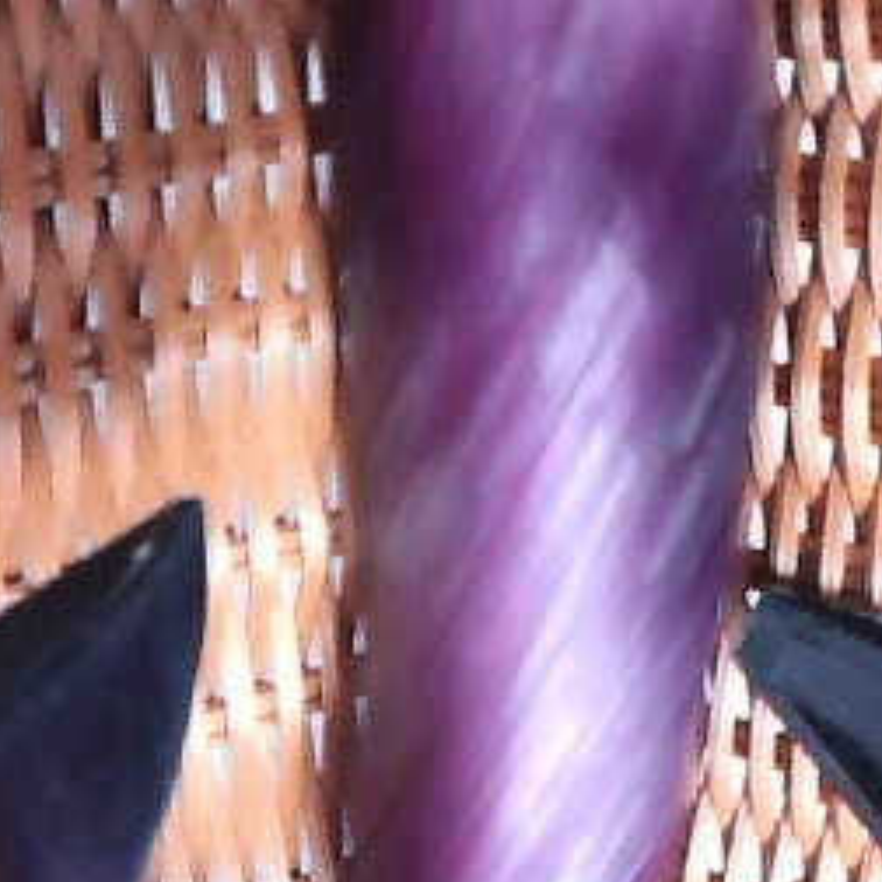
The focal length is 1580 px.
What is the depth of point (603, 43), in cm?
16.4
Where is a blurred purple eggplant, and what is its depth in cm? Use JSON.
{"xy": [547, 428], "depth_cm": 16.2}
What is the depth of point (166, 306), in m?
0.184
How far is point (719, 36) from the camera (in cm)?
17.1
